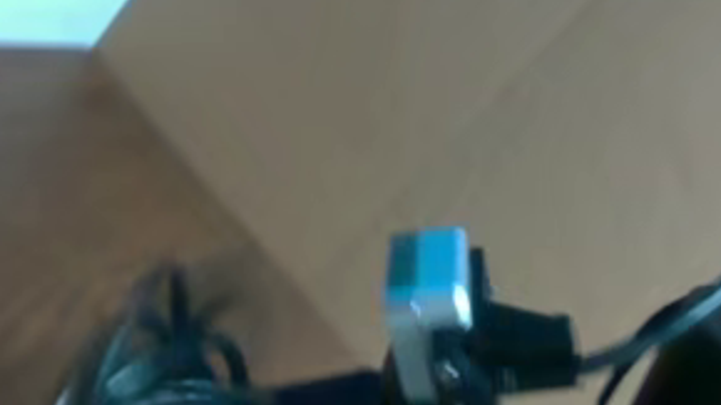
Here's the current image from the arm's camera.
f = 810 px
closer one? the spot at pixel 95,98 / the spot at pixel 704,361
The spot at pixel 704,361.
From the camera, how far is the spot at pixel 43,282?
76.1 cm.
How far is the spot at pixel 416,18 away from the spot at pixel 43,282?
47.8 cm.
